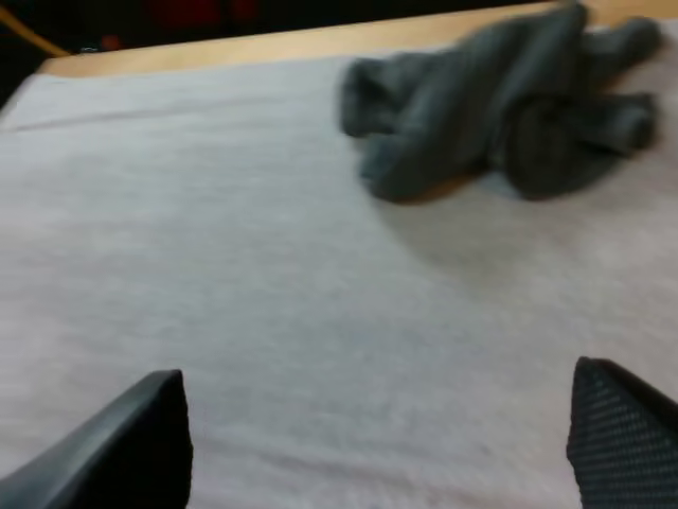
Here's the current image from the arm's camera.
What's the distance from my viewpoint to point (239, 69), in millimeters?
784 mm
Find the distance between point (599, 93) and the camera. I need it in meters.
0.551 m
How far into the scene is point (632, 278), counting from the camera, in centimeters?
44.2 cm
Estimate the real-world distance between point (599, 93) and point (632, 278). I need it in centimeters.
19.0 cm
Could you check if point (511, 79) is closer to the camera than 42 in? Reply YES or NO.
YES
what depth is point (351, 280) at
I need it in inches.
20.5 in
